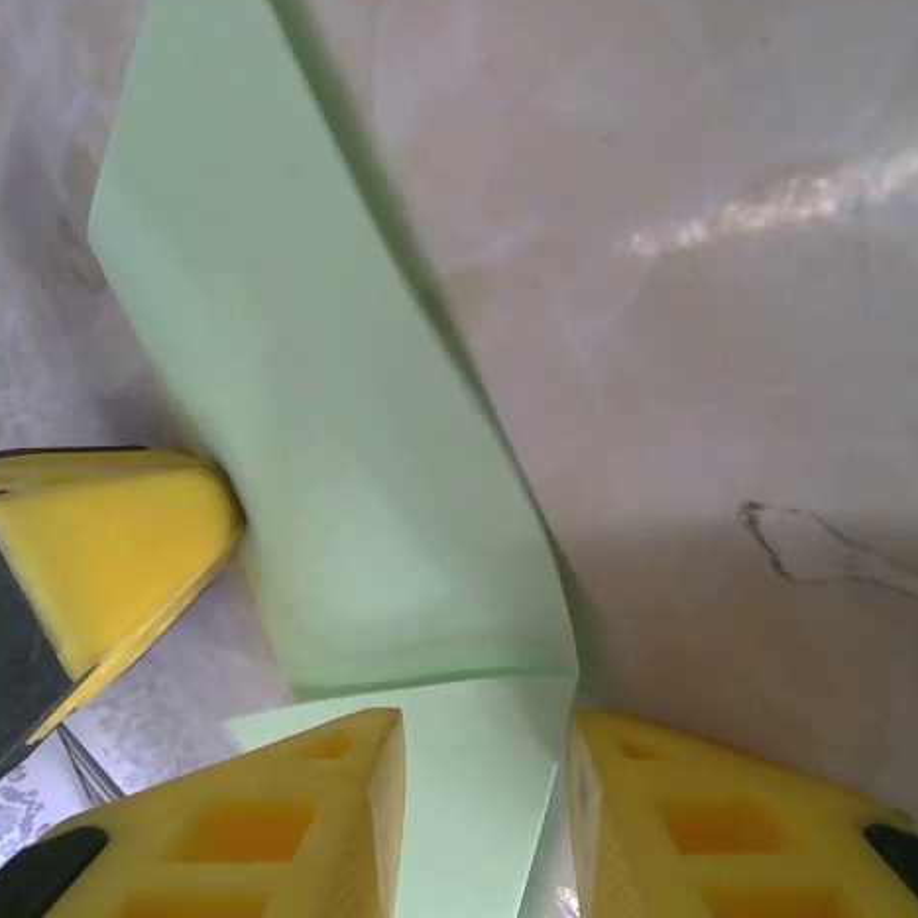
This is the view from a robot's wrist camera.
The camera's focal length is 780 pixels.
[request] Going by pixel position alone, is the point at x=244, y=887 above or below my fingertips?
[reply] Below.
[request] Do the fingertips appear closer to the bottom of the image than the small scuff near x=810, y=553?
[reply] Yes.
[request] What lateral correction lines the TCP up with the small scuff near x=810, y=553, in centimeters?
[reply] 2.7 centimeters to the right.
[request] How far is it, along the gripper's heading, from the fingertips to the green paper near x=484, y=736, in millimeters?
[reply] Approximately 16 millimeters.
